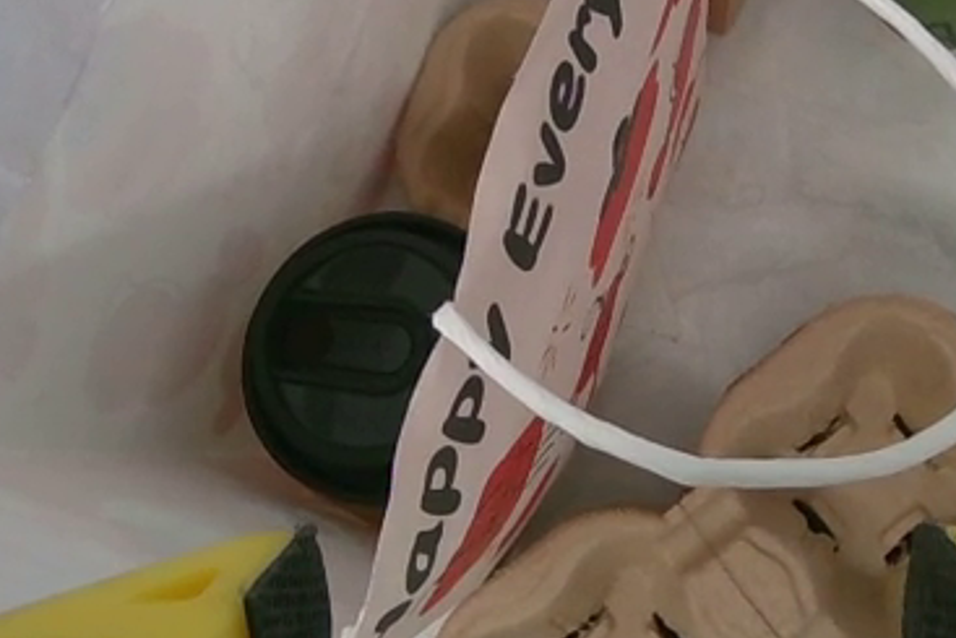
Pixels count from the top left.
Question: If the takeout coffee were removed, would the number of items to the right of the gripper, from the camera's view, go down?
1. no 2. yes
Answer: 1.

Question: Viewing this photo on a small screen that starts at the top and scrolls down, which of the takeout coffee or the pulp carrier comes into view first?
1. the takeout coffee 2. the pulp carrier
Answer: 2.

